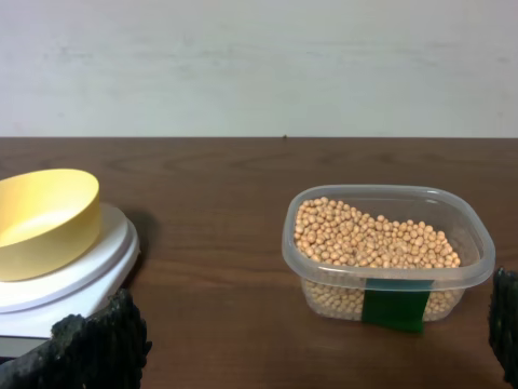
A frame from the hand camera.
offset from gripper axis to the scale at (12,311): Left 22.8 cm / down 12.6 cm.
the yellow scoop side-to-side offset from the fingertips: Left 26.6 cm.
